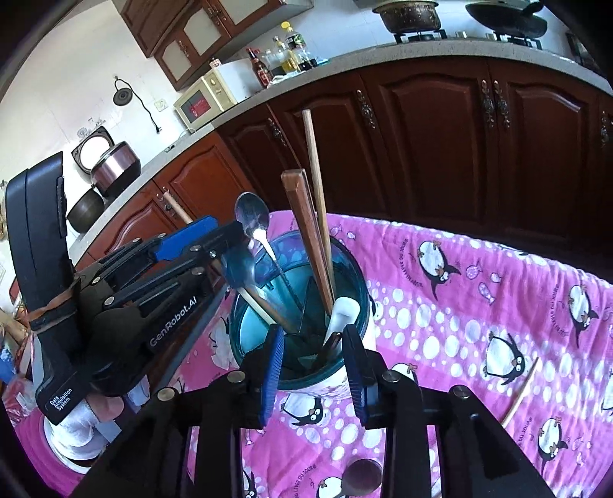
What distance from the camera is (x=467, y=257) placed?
0.209 meters

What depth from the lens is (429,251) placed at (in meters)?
0.239

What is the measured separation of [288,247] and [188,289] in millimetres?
119

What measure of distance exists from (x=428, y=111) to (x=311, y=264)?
70.5 centimetres

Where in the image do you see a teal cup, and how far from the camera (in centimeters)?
(356,284), 16.5 centimeters

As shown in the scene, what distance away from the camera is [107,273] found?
11.3 centimetres

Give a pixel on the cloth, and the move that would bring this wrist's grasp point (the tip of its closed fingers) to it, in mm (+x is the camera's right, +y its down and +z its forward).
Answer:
[459, 326], offset (160, 21, 82)

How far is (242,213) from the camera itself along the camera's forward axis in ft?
0.585

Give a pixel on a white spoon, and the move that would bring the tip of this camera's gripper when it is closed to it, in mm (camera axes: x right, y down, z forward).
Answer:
[339,314], offset (16, -13, 0)

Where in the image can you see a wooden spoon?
(362,479)

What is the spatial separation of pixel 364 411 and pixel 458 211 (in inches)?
35.81

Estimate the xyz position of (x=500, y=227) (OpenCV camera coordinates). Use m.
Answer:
(0.728, -0.169, 0.666)

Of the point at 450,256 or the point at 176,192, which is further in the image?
the point at 176,192

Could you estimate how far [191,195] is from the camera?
0.976 metres

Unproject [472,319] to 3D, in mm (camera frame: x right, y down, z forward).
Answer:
(172, 50, 203)

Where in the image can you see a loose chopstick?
[522,392]

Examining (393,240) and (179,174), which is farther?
(179,174)

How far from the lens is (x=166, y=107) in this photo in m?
1.113

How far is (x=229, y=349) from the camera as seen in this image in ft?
0.990

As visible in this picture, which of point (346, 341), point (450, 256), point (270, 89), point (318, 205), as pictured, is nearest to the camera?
point (346, 341)

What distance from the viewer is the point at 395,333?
24.6 cm

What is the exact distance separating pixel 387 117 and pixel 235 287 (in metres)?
0.728

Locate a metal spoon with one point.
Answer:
(250, 215)
